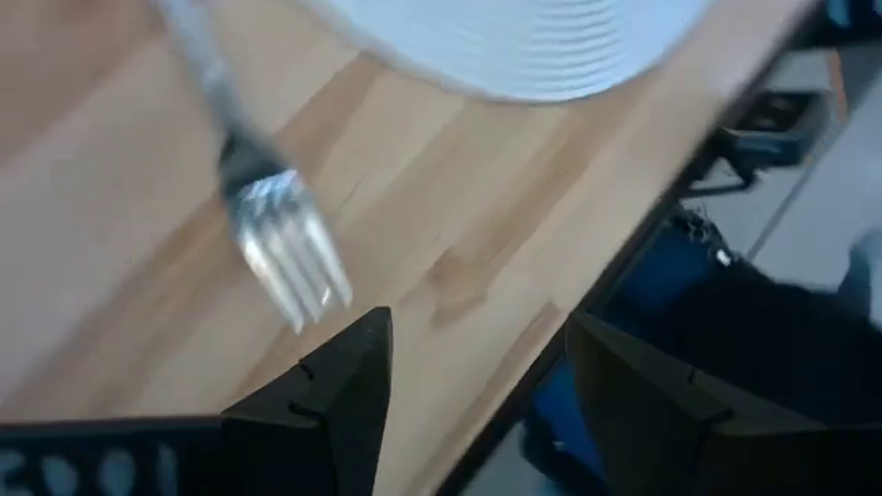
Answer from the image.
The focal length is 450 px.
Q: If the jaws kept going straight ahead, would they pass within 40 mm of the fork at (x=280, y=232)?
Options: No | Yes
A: No
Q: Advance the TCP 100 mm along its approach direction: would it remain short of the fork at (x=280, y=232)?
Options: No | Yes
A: No
